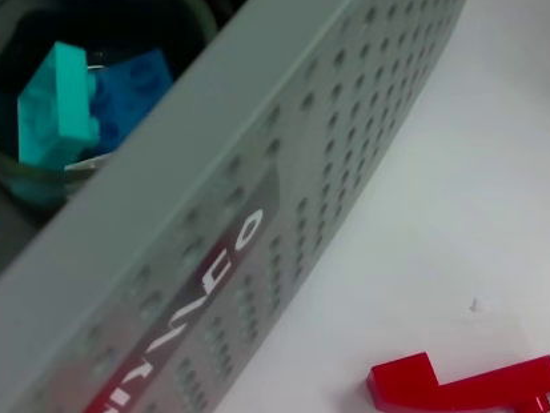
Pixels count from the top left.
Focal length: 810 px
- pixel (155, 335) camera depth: 12.7 cm
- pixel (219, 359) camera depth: 18.1 cm
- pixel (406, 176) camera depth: 25.9 cm
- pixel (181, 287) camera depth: 12.5 cm
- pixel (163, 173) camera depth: 8.5 cm
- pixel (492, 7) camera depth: 28.5 cm
